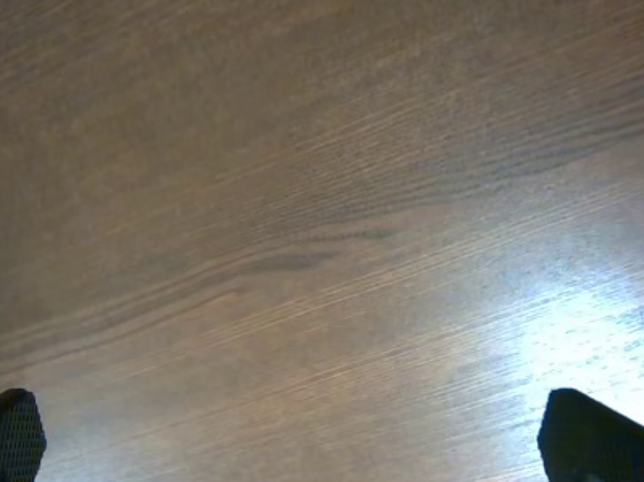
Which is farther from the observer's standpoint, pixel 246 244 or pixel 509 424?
pixel 509 424

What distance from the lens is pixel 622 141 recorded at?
0.312 m

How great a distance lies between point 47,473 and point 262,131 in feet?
0.951

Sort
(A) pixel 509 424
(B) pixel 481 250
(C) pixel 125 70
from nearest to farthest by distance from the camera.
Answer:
(C) pixel 125 70 → (B) pixel 481 250 → (A) pixel 509 424

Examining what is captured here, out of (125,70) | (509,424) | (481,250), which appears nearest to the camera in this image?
(125,70)

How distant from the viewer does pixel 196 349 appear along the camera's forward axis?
344 millimetres

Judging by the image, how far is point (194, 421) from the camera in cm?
35.6

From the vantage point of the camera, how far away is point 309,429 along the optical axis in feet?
1.170

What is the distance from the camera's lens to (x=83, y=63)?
30.2 centimetres

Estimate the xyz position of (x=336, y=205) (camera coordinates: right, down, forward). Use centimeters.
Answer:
(0.8, -2.2, 32.1)

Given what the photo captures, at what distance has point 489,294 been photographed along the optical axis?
334 mm

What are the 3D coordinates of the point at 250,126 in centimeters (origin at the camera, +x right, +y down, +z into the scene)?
(-4.3, -6.9, 31.0)

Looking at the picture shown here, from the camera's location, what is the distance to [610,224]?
1.060ft

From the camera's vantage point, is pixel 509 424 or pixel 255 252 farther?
pixel 509 424

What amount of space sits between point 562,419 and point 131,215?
285mm

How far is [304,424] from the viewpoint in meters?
0.356

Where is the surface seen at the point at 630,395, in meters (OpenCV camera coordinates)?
(0.195, 0.098, 0.349)

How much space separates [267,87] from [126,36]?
0.292ft

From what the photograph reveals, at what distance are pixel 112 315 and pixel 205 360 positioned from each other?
0.225 ft

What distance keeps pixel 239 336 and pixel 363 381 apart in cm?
8.6

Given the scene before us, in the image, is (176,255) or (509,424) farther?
(509,424)

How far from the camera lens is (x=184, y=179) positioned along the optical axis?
31.8 centimetres

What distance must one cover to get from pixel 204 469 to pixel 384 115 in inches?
10.57
